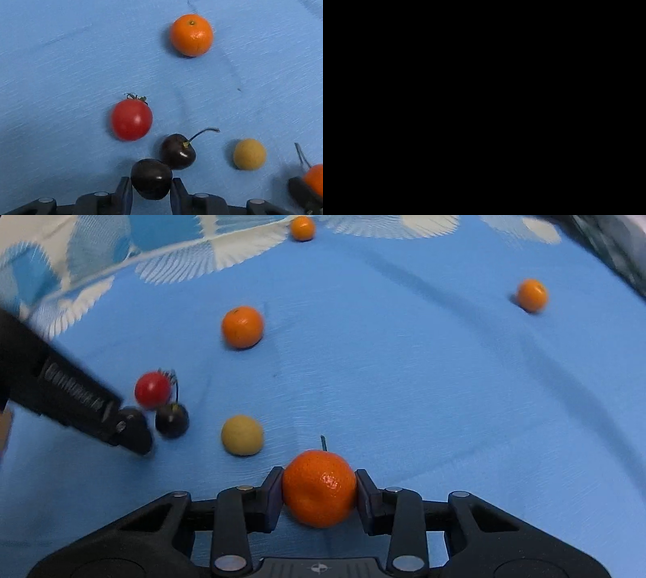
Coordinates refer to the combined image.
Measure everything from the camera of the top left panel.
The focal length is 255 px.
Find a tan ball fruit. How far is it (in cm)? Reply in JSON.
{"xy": [249, 154], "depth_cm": 18.0}
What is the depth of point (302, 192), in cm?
16.2
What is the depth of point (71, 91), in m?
0.199
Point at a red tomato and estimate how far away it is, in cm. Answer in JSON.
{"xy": [131, 119], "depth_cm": 17.6}
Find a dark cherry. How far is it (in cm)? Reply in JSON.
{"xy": [151, 179], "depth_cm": 14.3}
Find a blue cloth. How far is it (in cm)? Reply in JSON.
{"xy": [57, 58], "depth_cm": 20.6}
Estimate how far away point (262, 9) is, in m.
0.244
